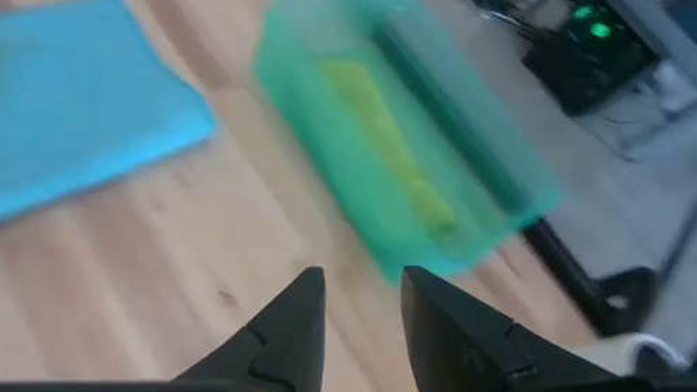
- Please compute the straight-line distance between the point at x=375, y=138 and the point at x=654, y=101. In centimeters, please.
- 302.3 centimeters
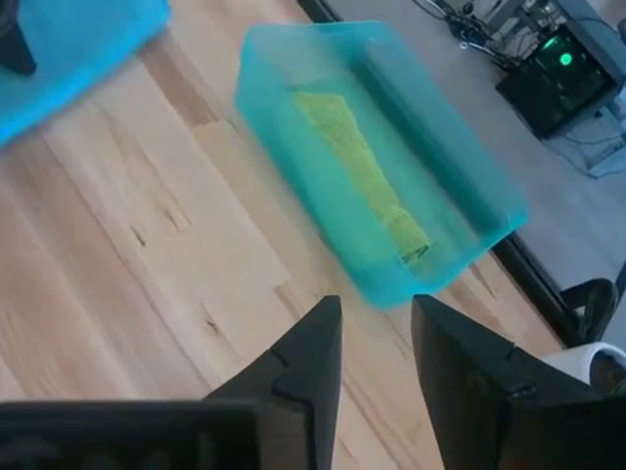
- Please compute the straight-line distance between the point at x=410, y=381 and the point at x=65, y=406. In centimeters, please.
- 32.8 centimeters
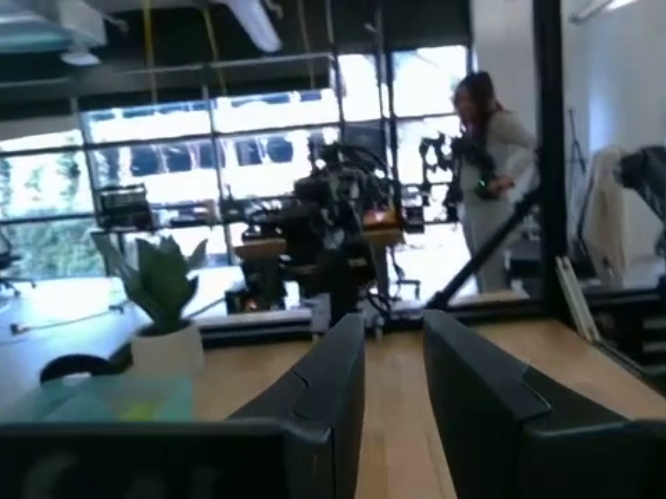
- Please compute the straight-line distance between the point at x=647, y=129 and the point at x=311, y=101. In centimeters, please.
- 268.2 centimeters
